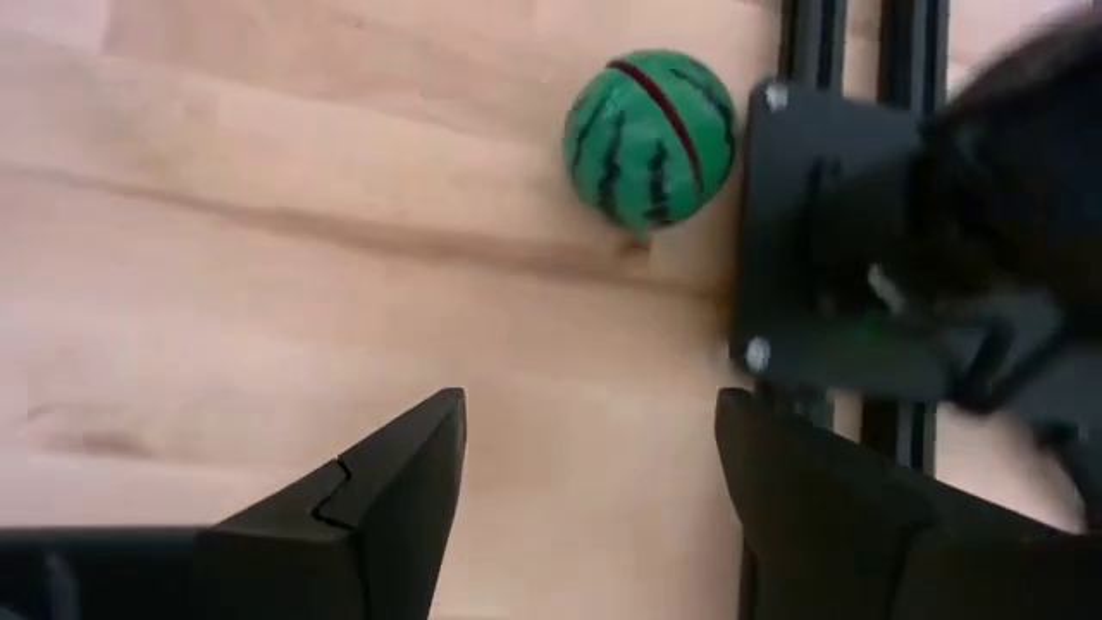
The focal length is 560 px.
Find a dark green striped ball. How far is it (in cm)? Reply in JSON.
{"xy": [651, 138], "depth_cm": 19.0}
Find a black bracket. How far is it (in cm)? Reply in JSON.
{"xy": [844, 259], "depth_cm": 20.7}
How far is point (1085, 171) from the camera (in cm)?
11.0
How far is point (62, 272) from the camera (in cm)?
19.0
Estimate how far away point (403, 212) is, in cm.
21.3
